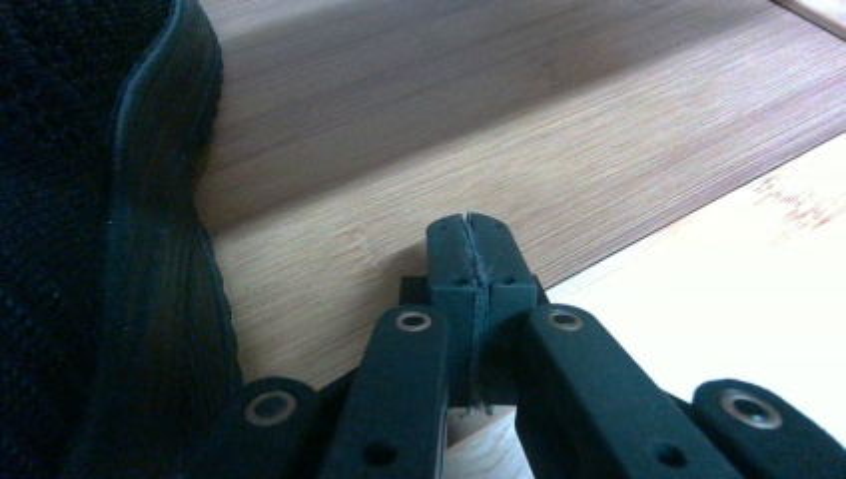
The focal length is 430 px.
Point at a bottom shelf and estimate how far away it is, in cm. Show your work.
Position in the image: (499, 128)
Opposite edges: (198, 193), (727, 193)
Apparent span = 727 - 198 = 529 px
Real span: about 16.3 cm
Distance from the camera = focal length * real span / apparent span = 430 * 16.3 / 529 = 13.2 cm
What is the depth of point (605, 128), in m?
0.146
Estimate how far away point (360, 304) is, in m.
0.114
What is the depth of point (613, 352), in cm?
6.3
